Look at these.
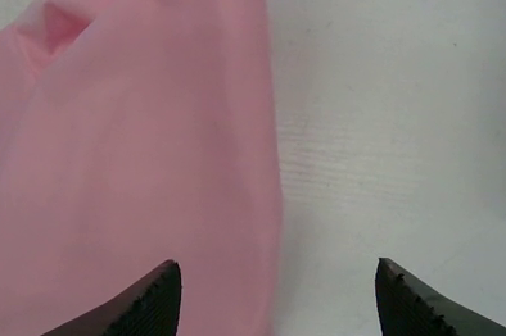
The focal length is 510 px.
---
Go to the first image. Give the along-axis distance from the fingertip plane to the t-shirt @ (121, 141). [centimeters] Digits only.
13.0
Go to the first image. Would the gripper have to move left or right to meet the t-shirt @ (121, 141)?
left
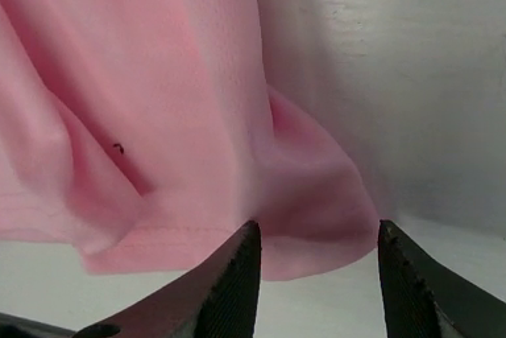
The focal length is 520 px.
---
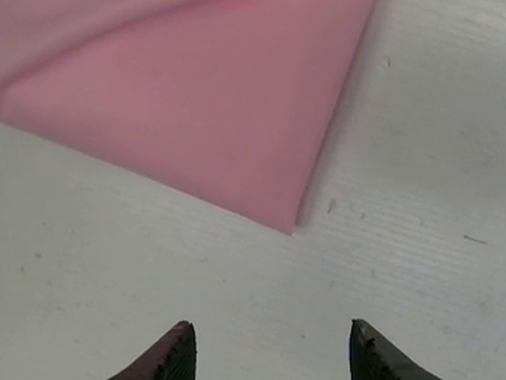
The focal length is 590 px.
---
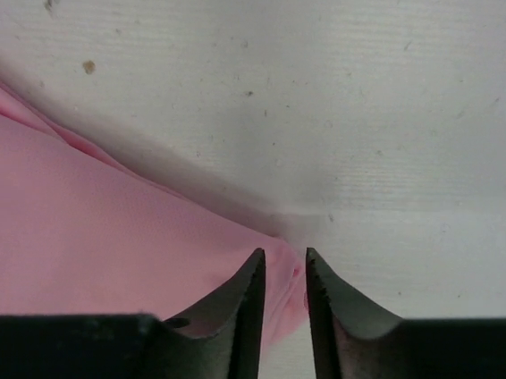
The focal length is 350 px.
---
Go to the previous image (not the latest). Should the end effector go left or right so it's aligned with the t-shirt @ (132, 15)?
left
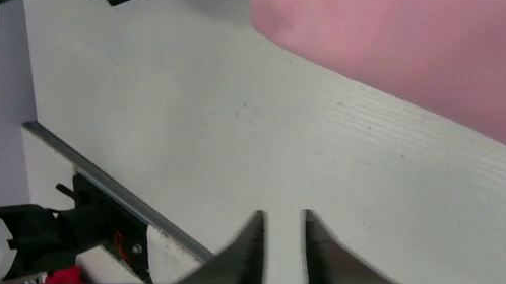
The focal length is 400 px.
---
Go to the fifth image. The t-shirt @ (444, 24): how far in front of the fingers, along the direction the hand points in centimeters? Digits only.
11.1
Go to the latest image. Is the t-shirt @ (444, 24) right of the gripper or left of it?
right
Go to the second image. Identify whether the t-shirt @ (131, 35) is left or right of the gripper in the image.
left
